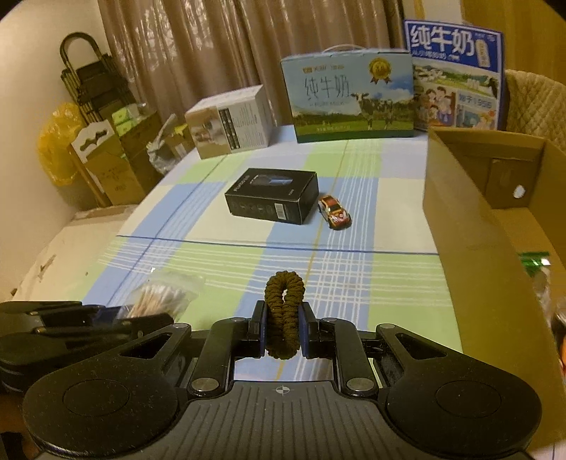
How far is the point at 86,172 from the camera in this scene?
111.1 centimetres

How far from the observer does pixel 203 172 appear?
58.4 centimetres

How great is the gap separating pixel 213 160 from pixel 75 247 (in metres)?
1.001

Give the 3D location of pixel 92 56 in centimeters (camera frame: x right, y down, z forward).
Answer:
(-136.2, -136.7, 115.8)

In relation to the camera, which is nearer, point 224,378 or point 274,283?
point 224,378

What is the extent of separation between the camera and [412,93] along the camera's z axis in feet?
1.445

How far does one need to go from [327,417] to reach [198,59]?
176.3cm

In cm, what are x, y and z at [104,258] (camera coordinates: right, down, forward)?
(-34.7, 2.4, 43.6)

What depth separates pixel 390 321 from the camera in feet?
0.809

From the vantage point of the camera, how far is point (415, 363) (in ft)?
0.203

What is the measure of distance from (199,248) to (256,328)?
32.2 cm

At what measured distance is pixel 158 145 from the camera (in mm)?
1064

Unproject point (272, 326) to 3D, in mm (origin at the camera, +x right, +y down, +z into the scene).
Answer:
(-4, 38, 122)

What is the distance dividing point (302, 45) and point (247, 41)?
0.303 metres

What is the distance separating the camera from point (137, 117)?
1188 mm

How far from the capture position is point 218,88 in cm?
139.4

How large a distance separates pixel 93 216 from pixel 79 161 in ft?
1.093

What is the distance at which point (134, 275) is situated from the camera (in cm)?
38.1

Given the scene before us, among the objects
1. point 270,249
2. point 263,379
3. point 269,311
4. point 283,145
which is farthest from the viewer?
point 283,145

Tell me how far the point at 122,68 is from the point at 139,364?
7.200ft

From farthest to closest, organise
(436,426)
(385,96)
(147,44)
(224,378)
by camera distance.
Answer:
(147,44) → (385,96) → (224,378) → (436,426)

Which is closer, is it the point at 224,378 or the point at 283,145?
the point at 224,378

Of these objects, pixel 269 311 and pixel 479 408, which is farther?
pixel 269 311
